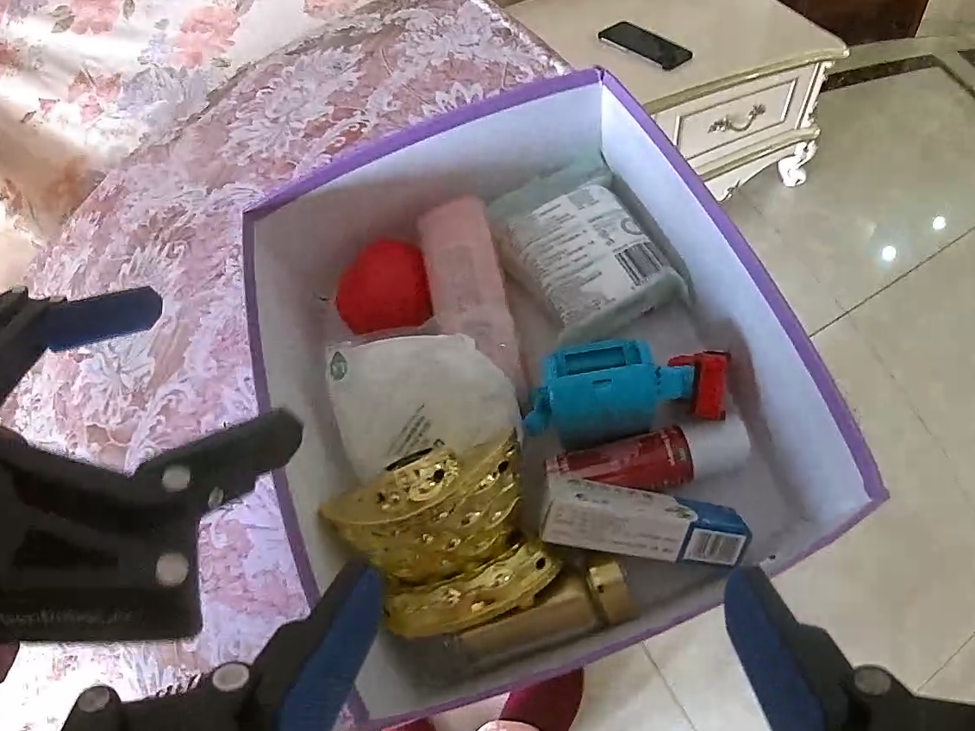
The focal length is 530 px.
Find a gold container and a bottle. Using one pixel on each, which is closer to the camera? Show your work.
Gold container: at (438, 516), depth ≈ 23.4 cm
Bottle: at (457, 240), depth ≈ 31.2 cm
Comparison: 23.4 < 31.2
Answer: gold container
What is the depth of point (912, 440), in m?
0.970
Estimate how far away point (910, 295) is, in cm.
105.7
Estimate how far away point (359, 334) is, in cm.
33.7
